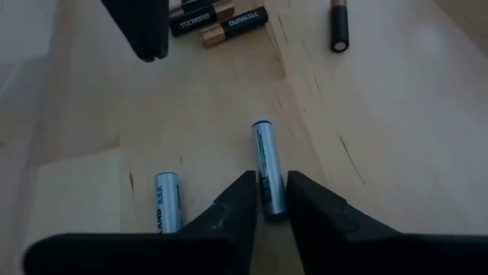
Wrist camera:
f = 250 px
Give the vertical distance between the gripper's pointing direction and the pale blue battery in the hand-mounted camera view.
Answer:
0.9 centimeters up
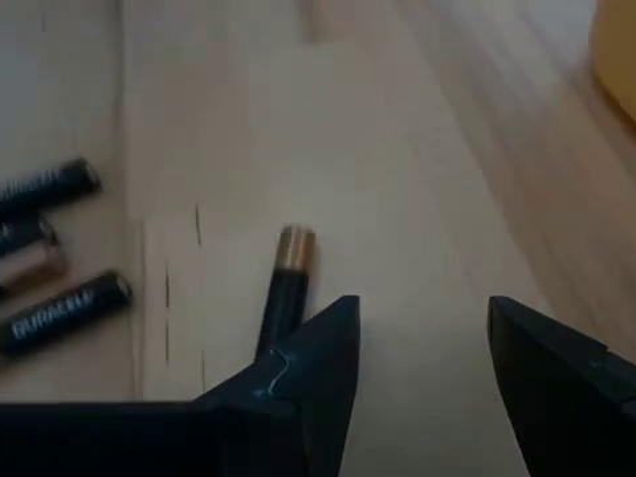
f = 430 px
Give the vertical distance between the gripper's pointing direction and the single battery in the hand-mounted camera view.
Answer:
0.5 centimeters up
